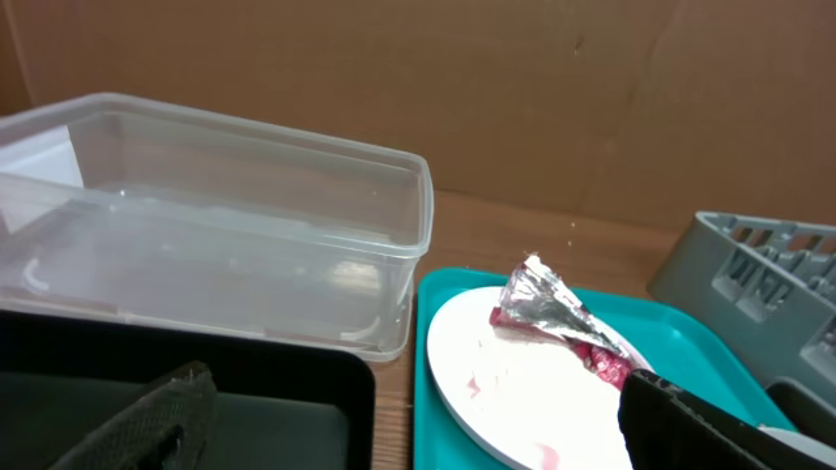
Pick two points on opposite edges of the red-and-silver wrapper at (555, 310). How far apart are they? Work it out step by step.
Physical size ≈ 9.5 cm
Opposite edges: (506, 286), (618, 342)
Size in the image = √((618 - 506)² + (342 - 286)²) = 125 px
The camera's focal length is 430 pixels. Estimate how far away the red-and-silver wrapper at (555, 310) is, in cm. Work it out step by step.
Depth = focal length × physical size / size in the image = 430 × 9.5 / 125 = 32.7 cm
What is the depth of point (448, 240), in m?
0.497
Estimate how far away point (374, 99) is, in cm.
55.3
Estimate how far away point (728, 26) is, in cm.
53.1
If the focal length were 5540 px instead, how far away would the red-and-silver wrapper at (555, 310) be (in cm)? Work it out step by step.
Depth = focal length × physical size / size in the image = 5540 × 9.5 / 125 = 421.0 cm
